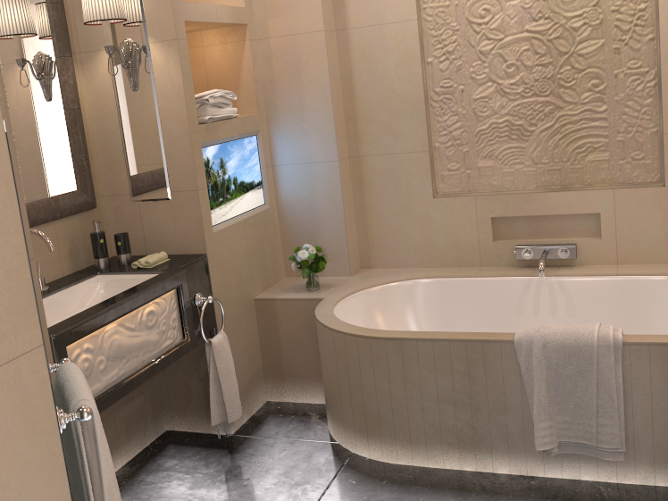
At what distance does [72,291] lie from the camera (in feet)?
10.4

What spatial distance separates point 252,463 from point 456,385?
947 millimetres

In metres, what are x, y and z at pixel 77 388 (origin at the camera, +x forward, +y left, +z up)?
(1.69, 0.55, -0.29)

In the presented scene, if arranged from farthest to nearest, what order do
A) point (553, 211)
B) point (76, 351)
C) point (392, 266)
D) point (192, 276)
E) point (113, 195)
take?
point (392, 266) > point (553, 211) > point (113, 195) > point (192, 276) > point (76, 351)

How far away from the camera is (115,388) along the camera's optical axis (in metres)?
2.77

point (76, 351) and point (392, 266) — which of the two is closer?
point (76, 351)

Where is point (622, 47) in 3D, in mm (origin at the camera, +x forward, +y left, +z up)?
(3548, -1291, 909)

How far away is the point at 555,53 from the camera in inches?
144

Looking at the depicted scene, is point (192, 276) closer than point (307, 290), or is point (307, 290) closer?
point (192, 276)

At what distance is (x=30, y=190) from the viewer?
3117 millimetres

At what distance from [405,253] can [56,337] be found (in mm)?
2062

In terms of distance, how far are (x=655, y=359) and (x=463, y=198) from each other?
4.63 ft

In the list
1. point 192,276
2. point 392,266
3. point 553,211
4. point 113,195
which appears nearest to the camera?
point 192,276

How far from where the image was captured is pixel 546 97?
3.71 m

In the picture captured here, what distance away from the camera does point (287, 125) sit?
4.00 m

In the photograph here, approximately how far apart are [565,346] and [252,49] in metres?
2.12

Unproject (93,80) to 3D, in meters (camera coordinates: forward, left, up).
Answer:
(3.45, 1.06, 0.75)

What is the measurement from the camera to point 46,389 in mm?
1316

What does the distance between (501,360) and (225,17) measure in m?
2.00

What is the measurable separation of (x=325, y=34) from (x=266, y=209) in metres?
0.92

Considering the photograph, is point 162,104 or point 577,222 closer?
point 162,104

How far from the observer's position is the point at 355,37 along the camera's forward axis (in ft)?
12.9

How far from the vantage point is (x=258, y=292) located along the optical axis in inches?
154
